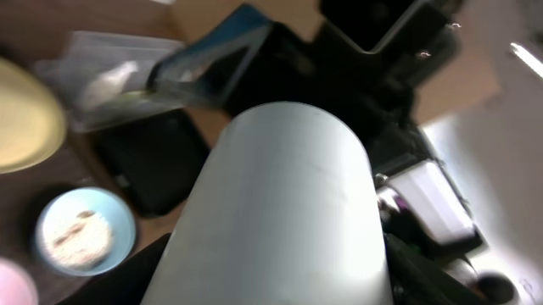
From the camera's viewpoint, the closer of the spot at 209,257 and the spot at 89,24 is the spot at 209,257.
Behind the spot at 22,251, at a greater camera distance, sits the spot at 113,42, by 7.2 in.
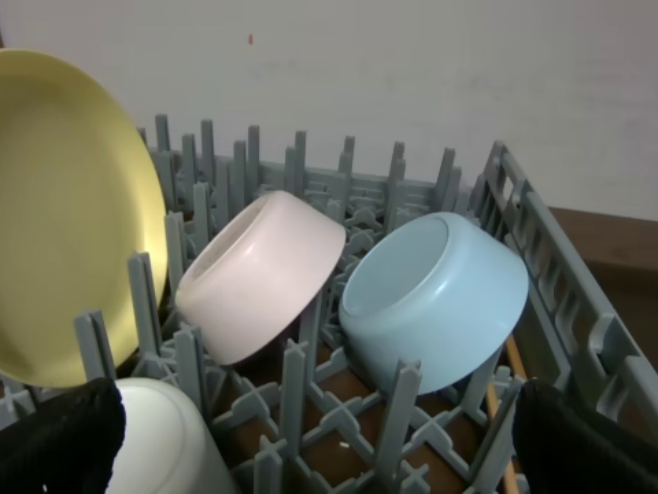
From the camera's viewpoint, the closer of the spot at 485,321 and the spot at 183,190 is the spot at 485,321.
